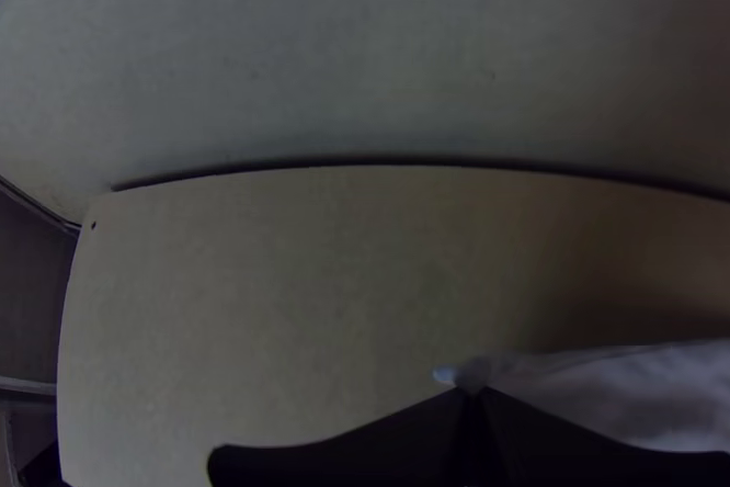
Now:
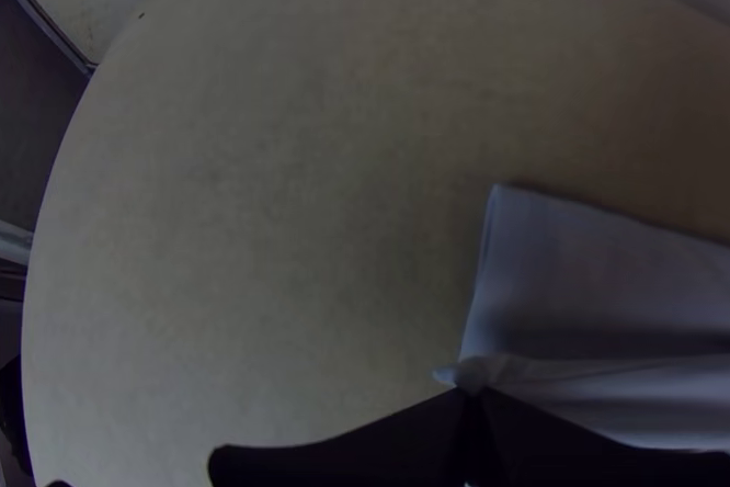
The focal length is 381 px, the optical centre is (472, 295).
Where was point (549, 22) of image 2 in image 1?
[502, 307]
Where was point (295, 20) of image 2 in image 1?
[231, 312]
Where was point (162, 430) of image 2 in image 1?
out of view
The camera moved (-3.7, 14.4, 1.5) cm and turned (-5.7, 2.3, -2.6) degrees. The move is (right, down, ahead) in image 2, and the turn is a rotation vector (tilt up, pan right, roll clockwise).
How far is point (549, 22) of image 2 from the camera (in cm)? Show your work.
In image 1: (502, 307)
Lens distortion: too large to triangulate
Depth by eye ≈ 17.2 cm
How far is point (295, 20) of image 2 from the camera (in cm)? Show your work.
In image 1: (231, 312)
Lens distortion: too large to triangulate
Depth by eye ≈ 15.6 cm
